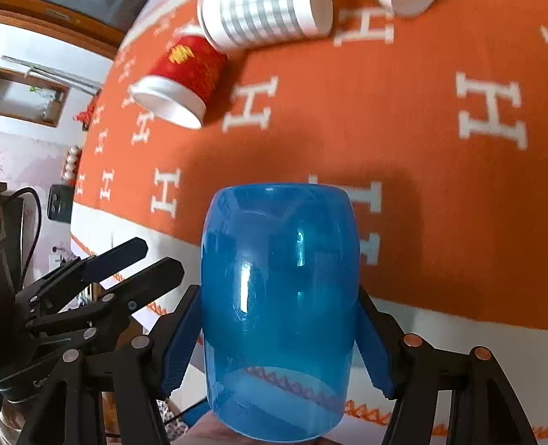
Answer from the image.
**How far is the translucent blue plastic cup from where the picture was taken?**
8.4cm

